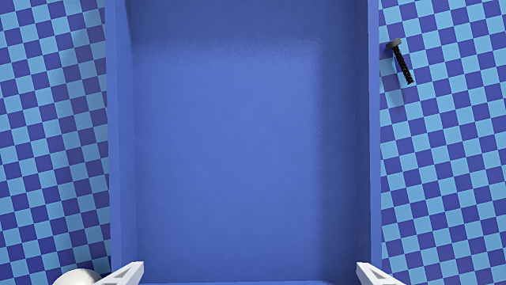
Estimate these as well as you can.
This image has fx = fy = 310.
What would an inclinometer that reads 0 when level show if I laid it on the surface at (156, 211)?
0 degrees.
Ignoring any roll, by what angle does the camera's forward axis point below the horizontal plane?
89 degrees.
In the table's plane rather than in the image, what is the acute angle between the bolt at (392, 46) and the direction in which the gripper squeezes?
65 degrees.
